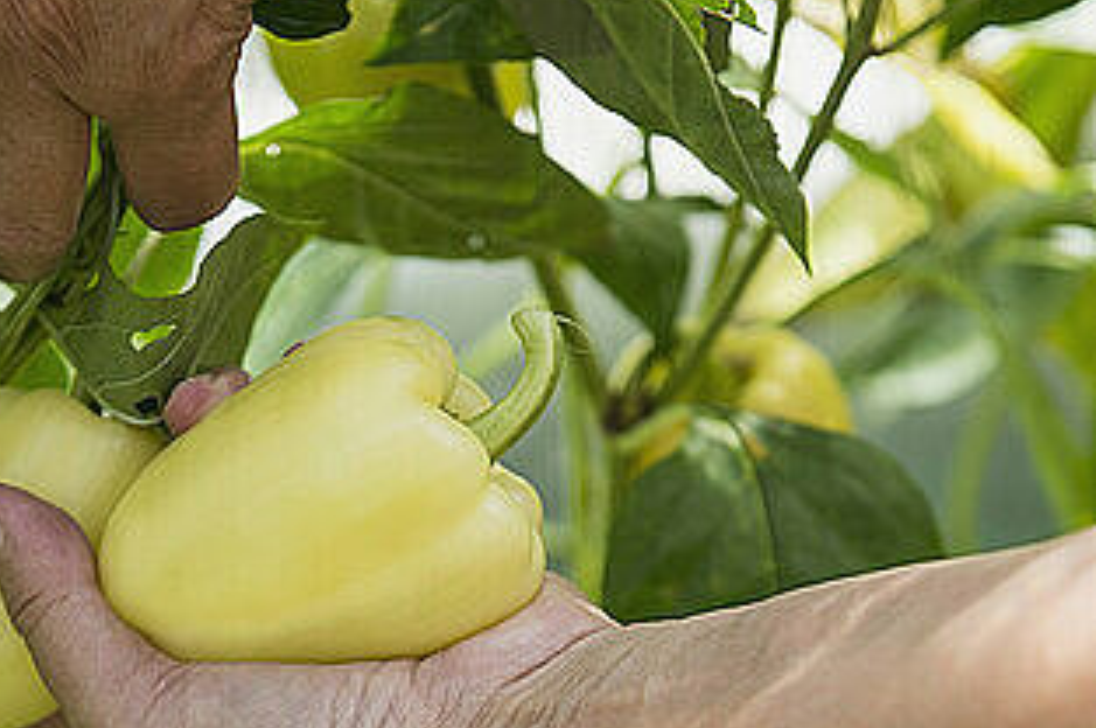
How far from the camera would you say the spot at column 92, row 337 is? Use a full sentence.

The distance from the camera to the spot at column 92, row 337 is 67.7 cm.

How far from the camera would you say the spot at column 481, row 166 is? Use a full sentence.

The distance from the camera to the spot at column 481, row 166 is 77.2 cm.

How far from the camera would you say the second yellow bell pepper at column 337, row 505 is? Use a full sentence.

The distance from the camera to the second yellow bell pepper at column 337, row 505 is 64.7 cm.

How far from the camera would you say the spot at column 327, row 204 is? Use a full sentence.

The distance from the camera to the spot at column 327, row 204 is 77.1 cm.

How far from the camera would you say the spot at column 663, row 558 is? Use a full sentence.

The distance from the camera to the spot at column 663, row 558 is 82.5 cm.

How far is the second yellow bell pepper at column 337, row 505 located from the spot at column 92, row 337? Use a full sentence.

The direct distance between the second yellow bell pepper at column 337, row 505 and the spot at column 92, row 337 works out to 6.7 cm.

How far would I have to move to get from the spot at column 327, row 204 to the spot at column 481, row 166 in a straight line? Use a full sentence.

The spot at column 481, row 166 lies at a distance from the spot at column 327, row 204 of about 3.6 cm.

